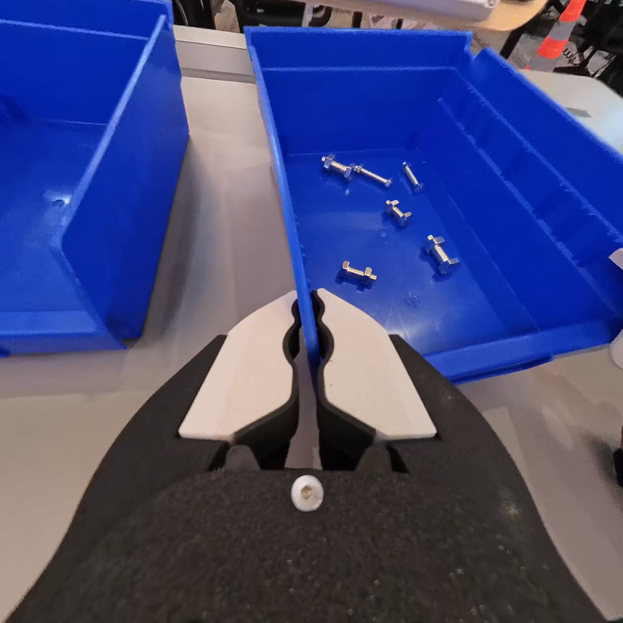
Am I right that the spot at pixel (218,216) is closer to the camera than the spot at pixel (182,497), or not?
nope

How far is the table near (219,202) away from the blue bin near (337,87)?
~15.9 cm

How far back from the lens is the table near (219,202)?
~26.3 cm

The spot at pixel (86,373) or the blue bin near (337,87), farther from camera?
the blue bin near (337,87)

Work out which of the spot at pixel (584,134) and the spot at pixel (16,591) is closer to the camera.
the spot at pixel (16,591)

How far from the camera would you say the spot at pixel (312,162) is?
~29.8 cm

